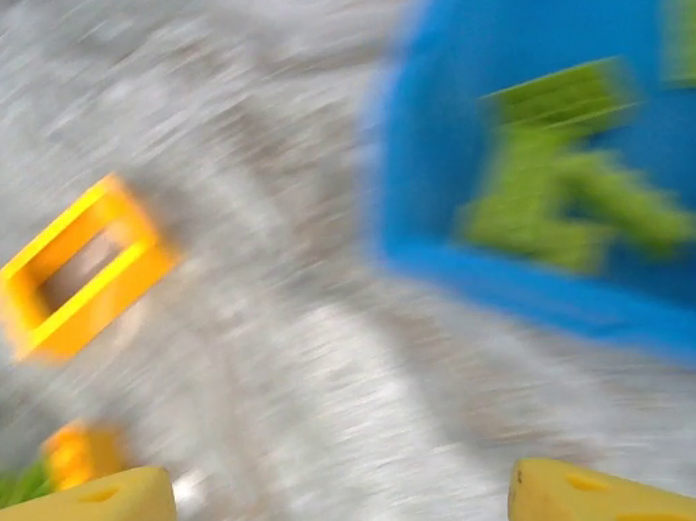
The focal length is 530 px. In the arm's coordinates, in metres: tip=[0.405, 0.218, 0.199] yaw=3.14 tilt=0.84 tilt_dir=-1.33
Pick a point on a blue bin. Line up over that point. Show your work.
Blue bin: at (504, 22)
Spot straight below the gripper: (439, 488)
Error right in the image ≈ 0.063 m
Error up in the image ≈ 0.251 m
Image right, in the arm's axes = (cos(yaw), sin(yaw)) = (cos(3.14), sin(3.14)) = (-1.000, 0.002)
Image up, in the arm's axes = (-sin(yaw), cos(yaw)) = (-0.002, -1.000)
Move = error right · image right + error up · image up = 0.063 · (-1.000, 0.002) + 0.251 · (-0.002, -1.000) = (-0.064, -0.251) m
New position = tip + move = (0.405, 0.218) + (-0.064, -0.251) = (0.341, -0.033) m
Distance to move = √((-0.064)² + (-0.251)²) = 0.259 m
Already lined up (within 0.02 m)? 0.259 ≥ 0.02, so no
